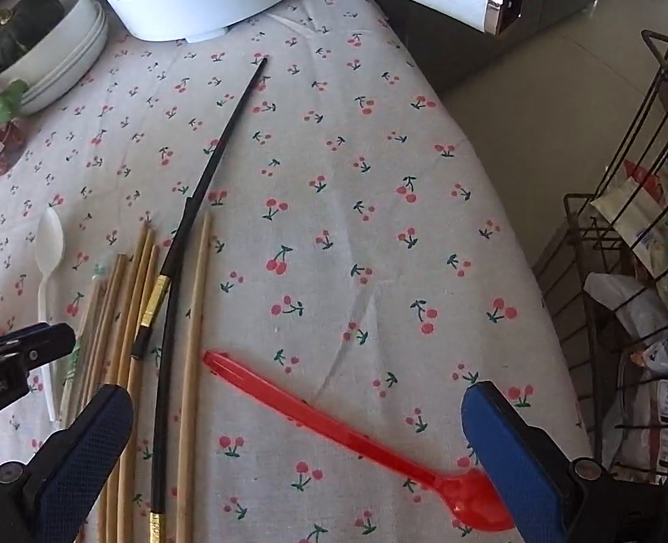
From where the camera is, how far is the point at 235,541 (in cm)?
16.8

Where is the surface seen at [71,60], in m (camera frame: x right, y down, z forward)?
(-0.256, -0.213, 0.293)

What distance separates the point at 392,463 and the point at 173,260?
6.58 inches

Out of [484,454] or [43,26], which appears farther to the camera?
[43,26]

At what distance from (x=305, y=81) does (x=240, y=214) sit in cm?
12.0

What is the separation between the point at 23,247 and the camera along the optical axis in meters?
0.261

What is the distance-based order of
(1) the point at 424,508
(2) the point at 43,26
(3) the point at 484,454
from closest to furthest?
(3) the point at 484,454 < (1) the point at 424,508 < (2) the point at 43,26

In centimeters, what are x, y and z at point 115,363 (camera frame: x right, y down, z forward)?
(-13.2, 5.6, 21.3)

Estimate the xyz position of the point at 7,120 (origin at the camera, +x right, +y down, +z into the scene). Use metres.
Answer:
(-0.299, -0.143, 0.258)

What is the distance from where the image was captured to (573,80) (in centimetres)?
63.8

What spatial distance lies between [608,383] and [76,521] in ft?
1.161

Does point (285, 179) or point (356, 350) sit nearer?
point (356, 350)

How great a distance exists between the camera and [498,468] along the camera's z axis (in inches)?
3.43

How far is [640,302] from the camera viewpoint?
0.729 ft

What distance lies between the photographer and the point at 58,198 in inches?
10.75

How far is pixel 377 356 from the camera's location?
19.8 cm

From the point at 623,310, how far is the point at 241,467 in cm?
27.9

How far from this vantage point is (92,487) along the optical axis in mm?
73

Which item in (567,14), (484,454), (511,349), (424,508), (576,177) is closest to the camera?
(484,454)

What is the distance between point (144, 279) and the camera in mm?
232

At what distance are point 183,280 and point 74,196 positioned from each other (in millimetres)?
142

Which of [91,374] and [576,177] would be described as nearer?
[91,374]

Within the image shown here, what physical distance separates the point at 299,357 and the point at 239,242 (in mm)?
79
